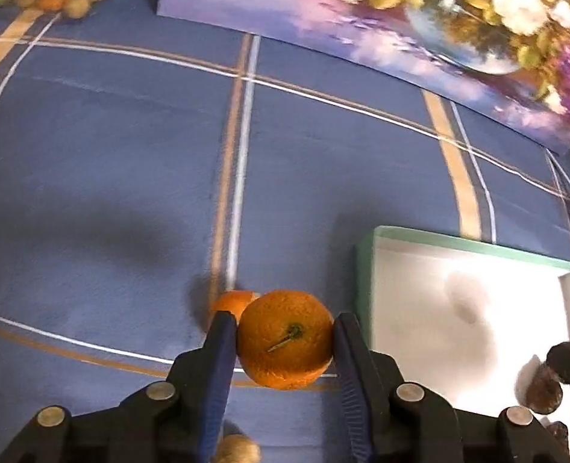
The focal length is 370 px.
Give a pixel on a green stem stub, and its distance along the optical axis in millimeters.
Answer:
(295, 330), 110 millimeters

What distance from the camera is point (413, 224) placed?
0.915ft

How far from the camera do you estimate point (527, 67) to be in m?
0.34

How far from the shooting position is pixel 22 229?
0.18m

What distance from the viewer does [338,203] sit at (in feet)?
0.87

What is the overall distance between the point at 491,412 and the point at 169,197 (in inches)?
11.51

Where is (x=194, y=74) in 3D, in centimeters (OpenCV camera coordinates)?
(-7.2, -12.5, 27.1)

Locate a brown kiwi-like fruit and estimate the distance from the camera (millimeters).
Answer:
[237, 457], 165 millimeters

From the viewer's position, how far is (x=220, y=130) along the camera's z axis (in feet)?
0.84

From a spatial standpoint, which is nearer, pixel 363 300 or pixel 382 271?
pixel 363 300

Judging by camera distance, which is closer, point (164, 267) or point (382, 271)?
point (164, 267)

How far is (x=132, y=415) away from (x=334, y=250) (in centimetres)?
19.7

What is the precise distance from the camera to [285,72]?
0.31 m

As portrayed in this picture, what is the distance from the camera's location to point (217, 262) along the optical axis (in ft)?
0.72

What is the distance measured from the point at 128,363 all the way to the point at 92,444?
13.1 centimetres

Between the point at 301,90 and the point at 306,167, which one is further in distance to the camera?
the point at 301,90

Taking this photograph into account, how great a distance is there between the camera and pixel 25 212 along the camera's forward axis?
0.19 m

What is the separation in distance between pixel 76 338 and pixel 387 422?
0.17 m

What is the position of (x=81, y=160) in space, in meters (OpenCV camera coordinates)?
(-0.133, -0.046, 0.214)
